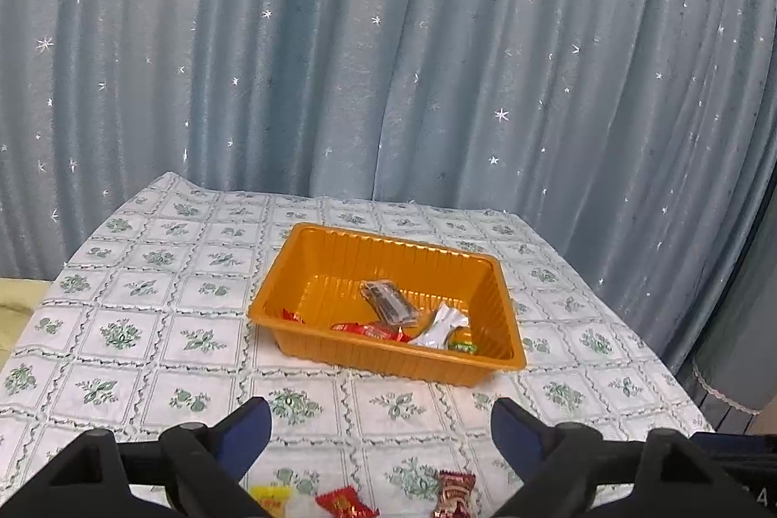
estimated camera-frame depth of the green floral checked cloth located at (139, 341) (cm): 42.4
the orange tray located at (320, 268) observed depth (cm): 57.6
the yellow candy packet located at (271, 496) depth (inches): 12.0
